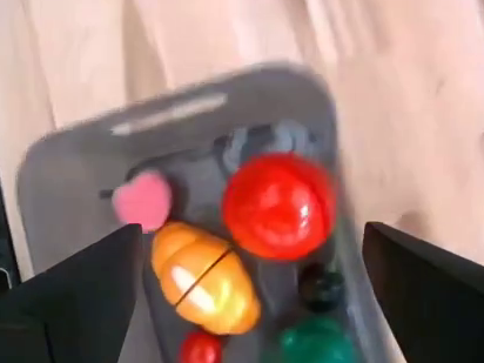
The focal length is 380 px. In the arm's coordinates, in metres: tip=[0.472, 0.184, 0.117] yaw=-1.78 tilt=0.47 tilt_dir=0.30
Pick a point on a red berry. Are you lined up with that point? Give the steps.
Red berry: pixel (202, 344)
Spot straight below the gripper: (281, 219)
Offset right in the picture ~ -0.045 m
Offset up in the picture ~ -0.071 m
Picture right, in the arm's axes = (cos(yaw), sin(yaw)) = (cos(-1.78), sin(-1.78)) = (-0.208, -0.978)
Picture up, in the arm's axes = (-sin(yaw), cos(yaw)) = (0.978, -0.208)
Move = offset right * picture right + offset up * picture up = -0.045 * (-0.208, -0.978) + (-0.071) * (0.978, -0.208) = (-0.060, 0.059) m
Goal = tip + move = (0.472, 0.184) + (-0.060, 0.059) = (0.412, 0.243) m
Distance to move = sqrt((-0.060)**2 + 0.059**2) = 0.084 m
Lined up (within 0.02 m)? 0.084 >= 0.02, so no
